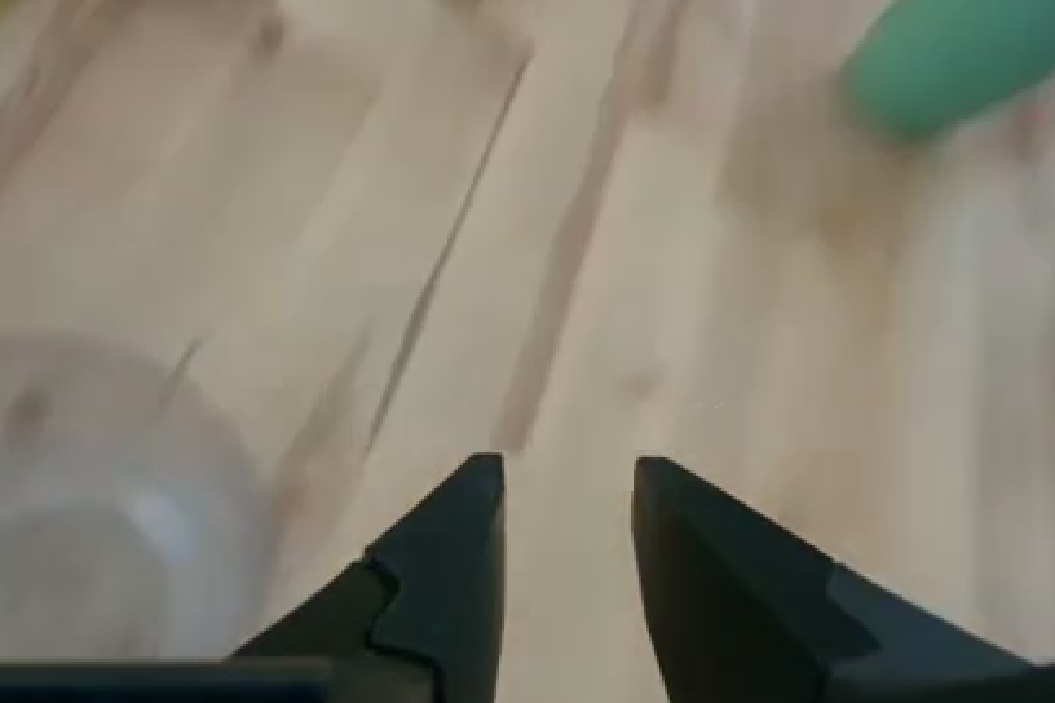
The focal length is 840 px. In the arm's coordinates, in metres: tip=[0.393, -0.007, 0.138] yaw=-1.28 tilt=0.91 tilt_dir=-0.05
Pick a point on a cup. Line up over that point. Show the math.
Cup: pixel (1027, 1)
Going straight down, the gripper lands at: (336, 636)
Error right in the picture: about 0.211 m
Error up in the picture: about 0.221 m
Picture right, in the arm's axes = (cos(yaw), sin(yaw)) = (cos(-1.28), sin(-1.28)) = (0.287, -0.958)
Picture up, in the arm's axes = (-sin(yaw), cos(yaw)) = (0.958, 0.287)
Move = error right * picture right + error up * picture up = 0.211 * (0.287, -0.958) + 0.221 * (0.958, 0.287) = (0.272, -0.139) m
New position = tip + move = (0.393, -0.007) + (0.272, -0.139) = (0.665, -0.146) m
Length of the move = sqrt(0.272^2 + (-0.139)^2) = 0.305 m
Already lined up (within 0.02 m)? 0.305 >= 0.02, so no
